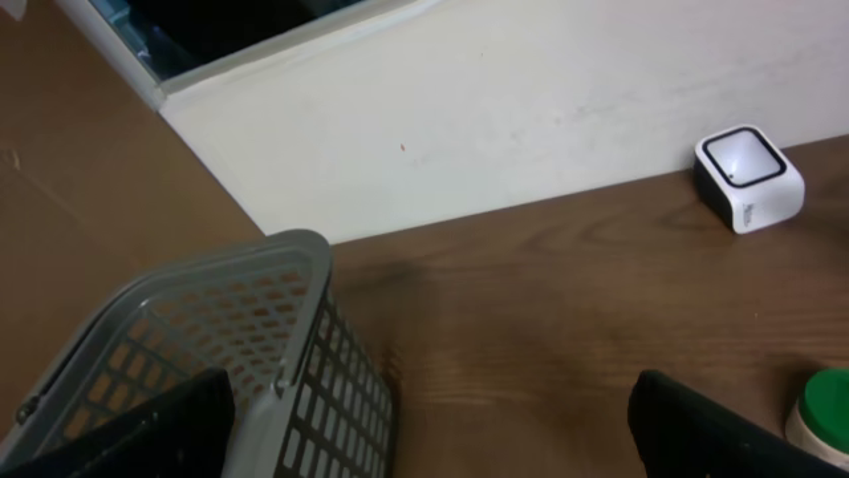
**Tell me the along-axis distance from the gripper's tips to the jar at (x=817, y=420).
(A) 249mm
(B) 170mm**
B

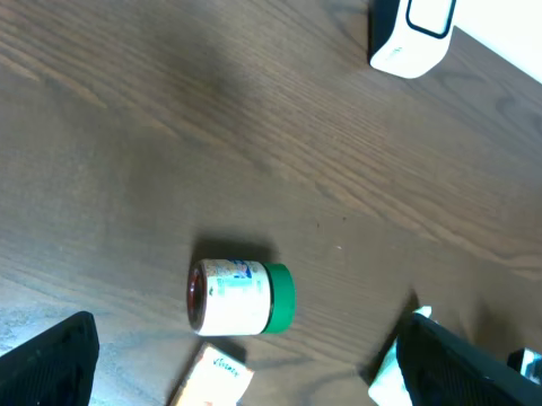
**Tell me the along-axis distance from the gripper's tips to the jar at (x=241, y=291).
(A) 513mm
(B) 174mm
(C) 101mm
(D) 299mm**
B

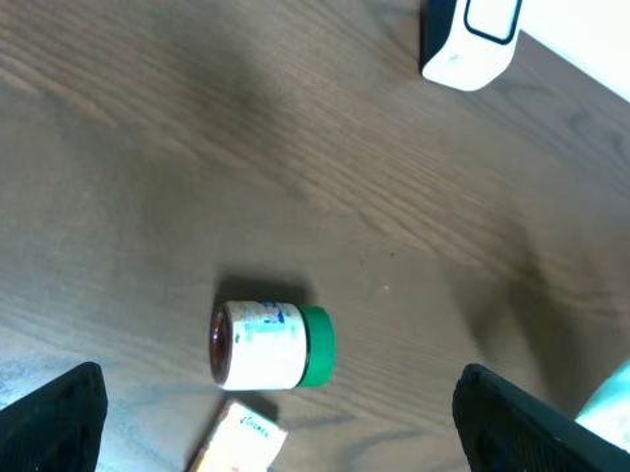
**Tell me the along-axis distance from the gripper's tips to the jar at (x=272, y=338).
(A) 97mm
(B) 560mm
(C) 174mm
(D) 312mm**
C

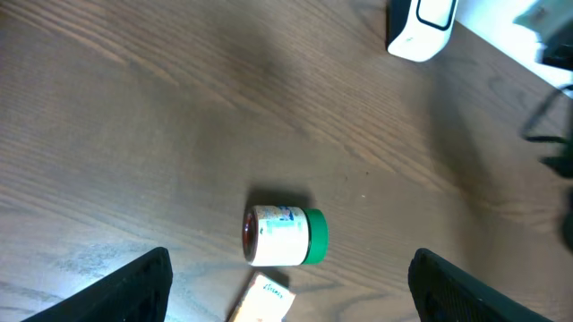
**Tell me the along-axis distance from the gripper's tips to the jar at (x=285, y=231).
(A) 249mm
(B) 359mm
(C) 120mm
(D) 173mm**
D

